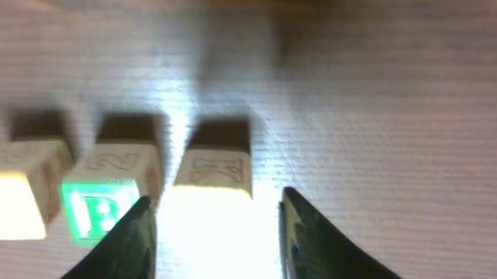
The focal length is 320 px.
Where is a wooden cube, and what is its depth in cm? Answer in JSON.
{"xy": [7, 191], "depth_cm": 11.8}
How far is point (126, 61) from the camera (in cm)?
12.7
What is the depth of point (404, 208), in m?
0.139
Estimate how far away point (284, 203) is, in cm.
9.1
